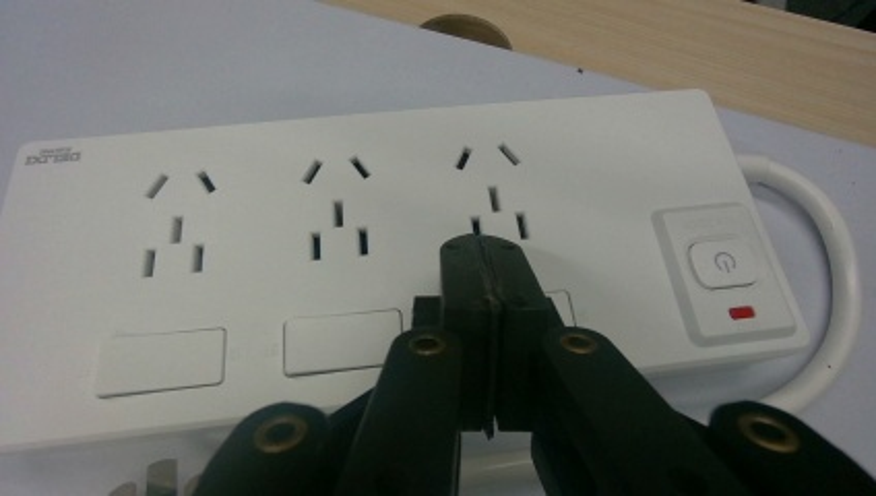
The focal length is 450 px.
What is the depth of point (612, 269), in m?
0.120
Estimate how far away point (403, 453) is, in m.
0.053
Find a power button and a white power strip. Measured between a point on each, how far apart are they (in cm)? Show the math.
Power button: at (722, 259), depth ≈ 12.0 cm
White power strip: at (220, 251), depth ≈ 12.0 cm
Offset in the image plane ≈ 13.5 cm
Depth offset = 12.0 − 12.0 = 0.0 cm
Straight-line distance = √(offset in the image plane² + depth offset²) = √(13.5² + 0.0²) = 13.5 cm
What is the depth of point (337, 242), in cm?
12.2
